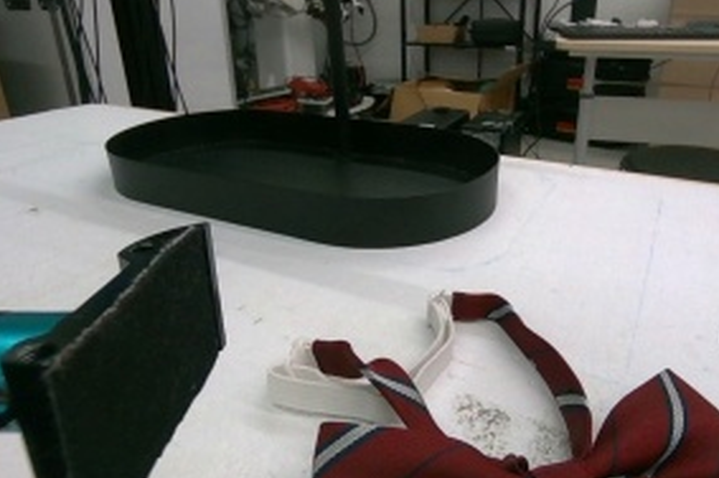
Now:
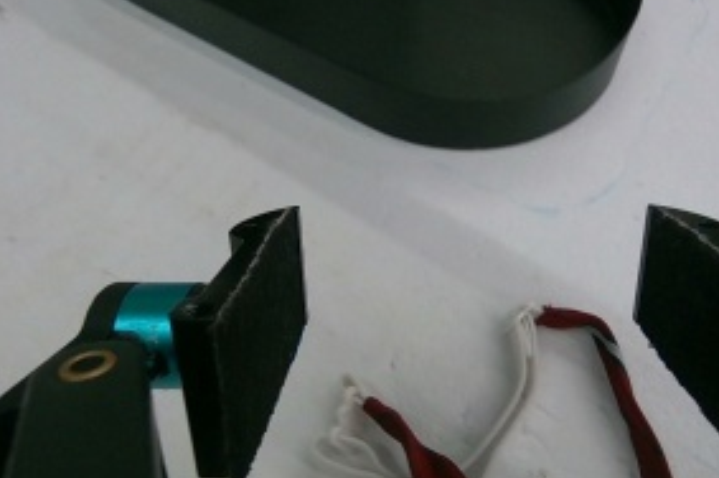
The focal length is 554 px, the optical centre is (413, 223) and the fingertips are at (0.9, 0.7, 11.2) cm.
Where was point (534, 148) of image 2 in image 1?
[443, 244]
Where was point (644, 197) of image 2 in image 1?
[526, 259]
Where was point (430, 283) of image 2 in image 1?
[367, 307]
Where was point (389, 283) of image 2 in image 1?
[334, 309]
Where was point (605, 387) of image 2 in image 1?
[511, 346]
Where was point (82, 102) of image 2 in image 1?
[92, 244]
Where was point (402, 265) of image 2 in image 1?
[344, 301]
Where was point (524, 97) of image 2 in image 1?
[433, 194]
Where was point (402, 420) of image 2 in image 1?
[344, 346]
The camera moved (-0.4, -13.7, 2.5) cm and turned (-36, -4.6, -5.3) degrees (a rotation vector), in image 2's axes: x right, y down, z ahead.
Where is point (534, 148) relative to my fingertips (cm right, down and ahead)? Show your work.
Match in image 1: (443, 244)
Lens distortion: small
Without the rotation = (443, 244) rotated by (36, 4.6, 5.3) degrees = (517, -143)
Parallax in y = -143 - 148 = -291 px
Pixels from centre = -143 - 223 = -366 px
Depth = (focal length × move down - pixels from centre × move ahead) / parallax = (554 × (-13.7) - (-366) × 2.5) / (-291) = (-7589.8 - (-915)) / (-291) = -6674.8 / (-291) = 22.9 cm
Right of the camera = (x - centre x) × depth / focal length = (534 - 413) × 22.9 / 554 = 5.0 cm
Down from the camera = (y - centre y) × depth / focal length = (148 - 223) × 22.9 / 554 = -3.1 cm
From the fingertips = (right, down, depth) - fingertips = (5.0, -3.1, 22.9) - (0.9, 0.7, 11.2) = (4.1, -3.8, 11.7) cm
Between the fingers? no
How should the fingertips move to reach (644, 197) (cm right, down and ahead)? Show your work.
Match in image 1: (526, 259)
Lens distortion: small
Without the rotation = (526, 259) rotated by (36, 4.6, 5.3) degrees = (613, -114)
Parallax in y = -114 - 197 = -311 px
Pixels from centre = -114 - 223 = -337 px
Depth = (focal length × move down - pixels from centre × move ahead) / parallax = (554 × (-13.7) - (-337) × 2.5) / (-311) = (-7589.8 - (-842.5)) / (-311) = -6747.3 / (-311) = 21.7 cm
Right of the camera = (x - centre x) × depth / focal length = (644 - 413) × 21.7 / 554 = 9.0 cm
Down from the camera = (y - centre y) × depth / focal length = (197 - 223) × 21.7 / 554 = -1.0 cm
From the fingertips = (right, down, depth) - fingertips = (9.0, -1.0, 21.7) - (0.9, 0.7, 11.2) = (8.1, -1.7, 10.5) cm
Between the fingers? no
